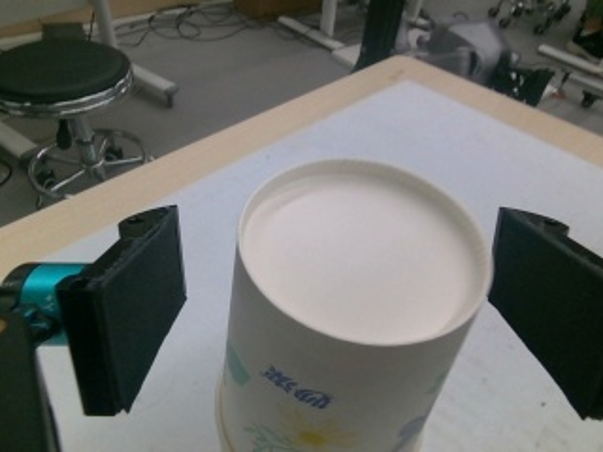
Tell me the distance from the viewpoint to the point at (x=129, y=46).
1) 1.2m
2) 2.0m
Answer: 2
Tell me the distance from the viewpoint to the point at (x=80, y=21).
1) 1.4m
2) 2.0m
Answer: 2
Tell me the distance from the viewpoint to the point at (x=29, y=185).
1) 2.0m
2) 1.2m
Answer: 2
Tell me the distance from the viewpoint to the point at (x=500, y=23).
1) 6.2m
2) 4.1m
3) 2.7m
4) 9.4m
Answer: 3
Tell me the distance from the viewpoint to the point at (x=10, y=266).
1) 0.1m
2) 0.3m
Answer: 2
